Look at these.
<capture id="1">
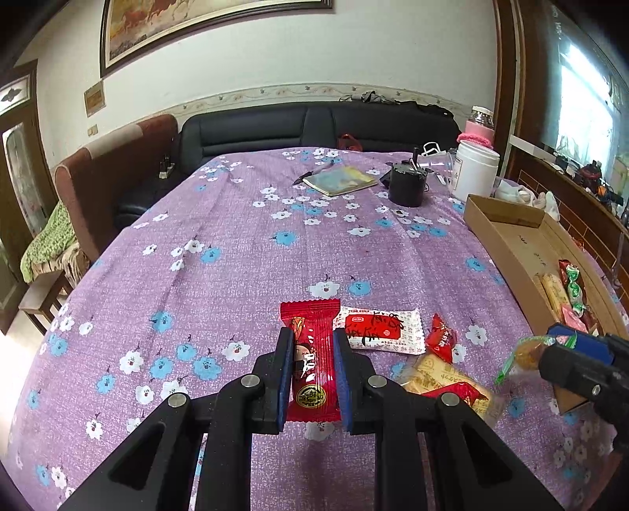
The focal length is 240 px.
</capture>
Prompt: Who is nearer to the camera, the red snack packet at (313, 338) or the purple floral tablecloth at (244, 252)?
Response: The red snack packet, it seems.

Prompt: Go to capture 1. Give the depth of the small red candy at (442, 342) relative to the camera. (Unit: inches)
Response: It's roughly 6.0 inches from the lens.

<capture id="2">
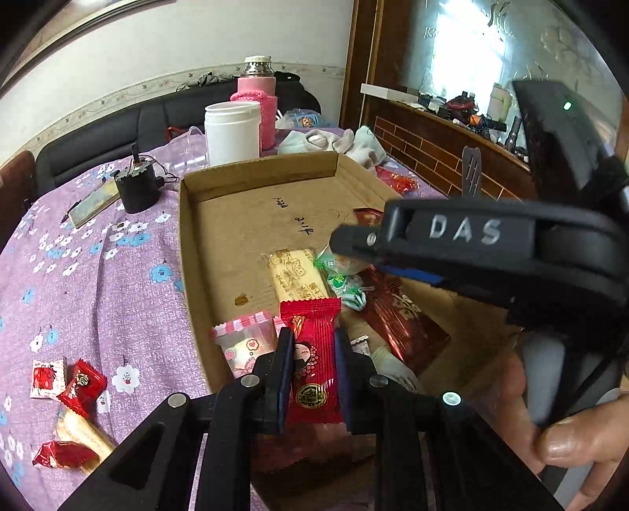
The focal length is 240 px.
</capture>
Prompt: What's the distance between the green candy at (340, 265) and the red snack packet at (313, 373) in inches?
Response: 3.2 inches or so.

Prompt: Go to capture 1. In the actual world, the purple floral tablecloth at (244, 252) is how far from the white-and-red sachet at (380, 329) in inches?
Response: approx 6.5 inches

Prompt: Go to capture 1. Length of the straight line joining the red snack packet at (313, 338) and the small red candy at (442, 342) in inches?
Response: roughly 4.1 inches

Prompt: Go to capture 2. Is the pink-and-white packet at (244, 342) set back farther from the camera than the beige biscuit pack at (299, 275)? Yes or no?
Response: no

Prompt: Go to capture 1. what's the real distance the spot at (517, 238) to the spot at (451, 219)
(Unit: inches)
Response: Somewhere around 4.7 inches.

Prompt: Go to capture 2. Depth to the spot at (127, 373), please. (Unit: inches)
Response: Looks like 4.9 inches.

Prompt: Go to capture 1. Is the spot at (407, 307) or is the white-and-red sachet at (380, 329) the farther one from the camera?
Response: The farther one is the spot at (407, 307).

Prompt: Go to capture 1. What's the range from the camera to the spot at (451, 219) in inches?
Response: Roughly 12.2 inches from the viewpoint.

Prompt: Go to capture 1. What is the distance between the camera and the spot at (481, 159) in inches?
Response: About 11.8 inches from the camera.

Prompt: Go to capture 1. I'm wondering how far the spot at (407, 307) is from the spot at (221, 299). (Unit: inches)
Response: Just about 6.6 inches.

